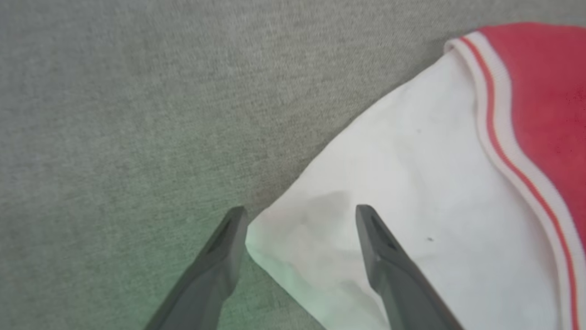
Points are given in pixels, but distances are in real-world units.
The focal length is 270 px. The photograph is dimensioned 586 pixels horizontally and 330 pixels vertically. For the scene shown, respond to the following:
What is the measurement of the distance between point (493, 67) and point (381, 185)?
0.073 meters

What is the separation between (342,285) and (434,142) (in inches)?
2.93

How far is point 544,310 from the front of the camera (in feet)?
0.367

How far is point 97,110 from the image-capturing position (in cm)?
12.3

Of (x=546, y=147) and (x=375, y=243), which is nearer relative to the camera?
(x=375, y=243)

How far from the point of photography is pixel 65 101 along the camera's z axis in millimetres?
123

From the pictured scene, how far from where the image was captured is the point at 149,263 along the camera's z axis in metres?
0.116

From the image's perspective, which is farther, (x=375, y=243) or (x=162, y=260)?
(x=162, y=260)

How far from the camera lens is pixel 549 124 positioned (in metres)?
0.117

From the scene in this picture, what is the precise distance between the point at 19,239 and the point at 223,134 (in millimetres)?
96

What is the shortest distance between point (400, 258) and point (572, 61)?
13.4 cm

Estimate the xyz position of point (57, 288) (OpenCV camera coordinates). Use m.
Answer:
(-0.098, 0.051, 0.113)

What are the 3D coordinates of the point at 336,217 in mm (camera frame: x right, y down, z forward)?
(19, 23, 120)

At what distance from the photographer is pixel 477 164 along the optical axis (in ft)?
0.377

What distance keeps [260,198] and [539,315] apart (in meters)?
0.136

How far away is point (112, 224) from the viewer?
0.382 feet

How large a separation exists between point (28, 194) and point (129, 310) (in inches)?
2.59

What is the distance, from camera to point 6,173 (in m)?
0.118

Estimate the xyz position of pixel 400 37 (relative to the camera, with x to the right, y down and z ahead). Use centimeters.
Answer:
(5.3, -6.3, 13.3)

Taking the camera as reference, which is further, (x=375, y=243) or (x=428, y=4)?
(x=428, y=4)

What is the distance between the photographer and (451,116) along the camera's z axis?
116 mm
